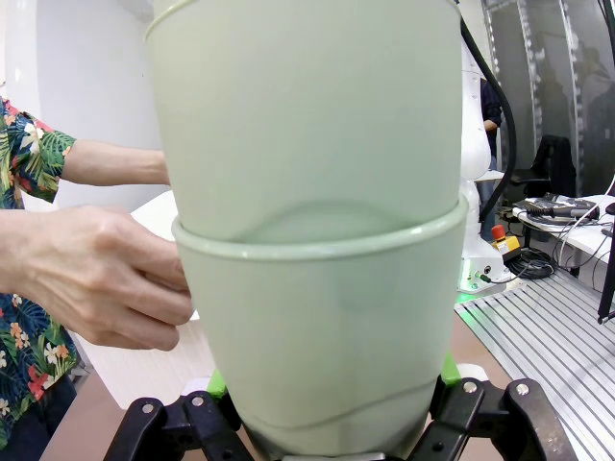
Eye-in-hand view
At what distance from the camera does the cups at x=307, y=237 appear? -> Looks like 0.06 metres.
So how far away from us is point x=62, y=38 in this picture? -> The depth is 1.49 metres.
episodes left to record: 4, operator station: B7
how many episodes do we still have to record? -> There are 4 episodes left to record.
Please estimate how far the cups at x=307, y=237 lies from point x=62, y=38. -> Around 2.54 metres, point to point.
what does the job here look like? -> It looks like pale green cups are being stacked or unstacked at the gripper.
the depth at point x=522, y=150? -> Estimated at 3.34 metres.
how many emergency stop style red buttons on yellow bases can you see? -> There is one, on the floor area at the right.
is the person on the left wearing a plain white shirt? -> No, the shirt has a colorful floral print.
